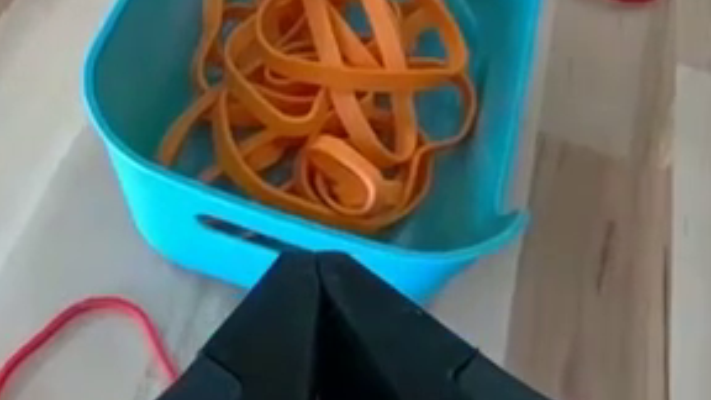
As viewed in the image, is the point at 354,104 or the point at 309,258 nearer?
the point at 309,258

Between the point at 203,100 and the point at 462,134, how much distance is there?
7.8cm

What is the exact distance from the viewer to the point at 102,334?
7.93 inches

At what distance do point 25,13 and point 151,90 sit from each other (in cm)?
7.2

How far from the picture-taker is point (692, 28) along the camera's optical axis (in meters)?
0.30

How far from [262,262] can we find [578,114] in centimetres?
13.4

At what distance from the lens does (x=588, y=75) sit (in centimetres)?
28.2

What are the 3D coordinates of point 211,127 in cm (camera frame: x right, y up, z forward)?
(-4.1, 2.1, 22.3)

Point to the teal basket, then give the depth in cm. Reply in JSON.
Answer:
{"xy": [314, 72], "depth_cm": 22.2}

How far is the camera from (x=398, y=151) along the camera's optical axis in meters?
0.23

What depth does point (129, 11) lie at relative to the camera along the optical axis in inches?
7.34

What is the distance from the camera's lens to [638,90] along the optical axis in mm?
283

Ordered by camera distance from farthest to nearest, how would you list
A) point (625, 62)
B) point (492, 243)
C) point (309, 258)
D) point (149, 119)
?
point (625, 62)
point (149, 119)
point (492, 243)
point (309, 258)

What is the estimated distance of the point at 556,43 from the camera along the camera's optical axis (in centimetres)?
28.9

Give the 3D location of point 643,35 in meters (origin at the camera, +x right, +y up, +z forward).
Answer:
(0.101, 0.059, 0.298)

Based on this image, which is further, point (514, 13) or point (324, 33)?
point (514, 13)

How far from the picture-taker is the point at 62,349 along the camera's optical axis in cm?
19.7

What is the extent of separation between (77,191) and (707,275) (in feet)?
0.60
